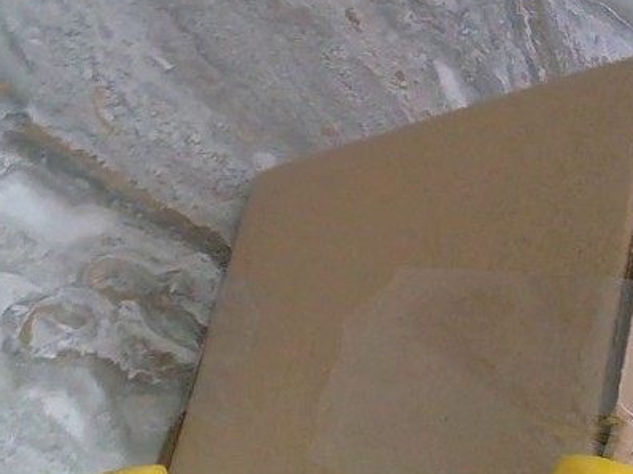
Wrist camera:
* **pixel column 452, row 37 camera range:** 31 cm
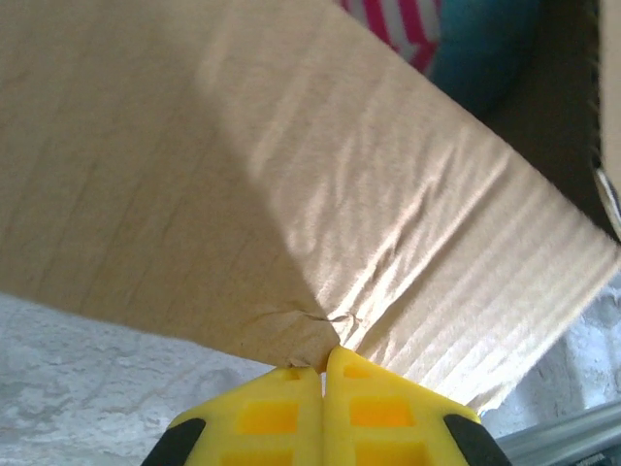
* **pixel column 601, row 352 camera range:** 39 cm
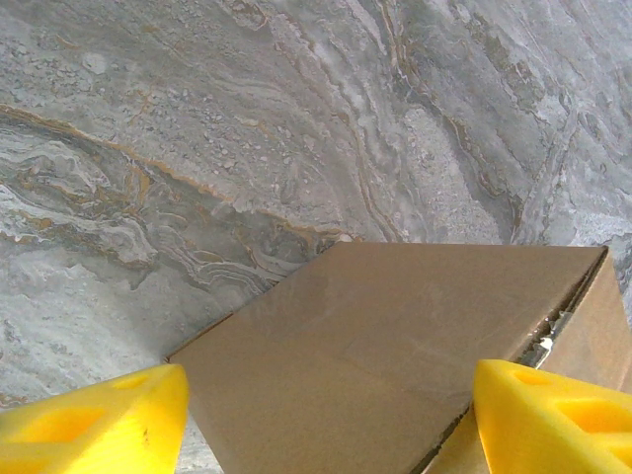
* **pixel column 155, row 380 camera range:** 8 cm
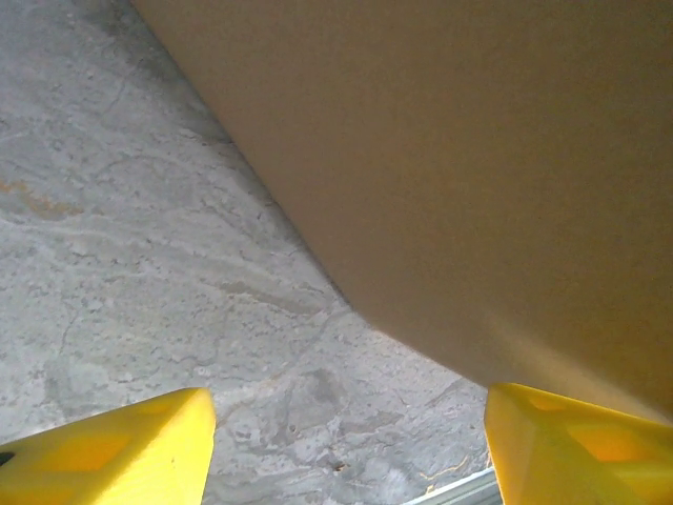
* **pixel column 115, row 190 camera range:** 15 cm
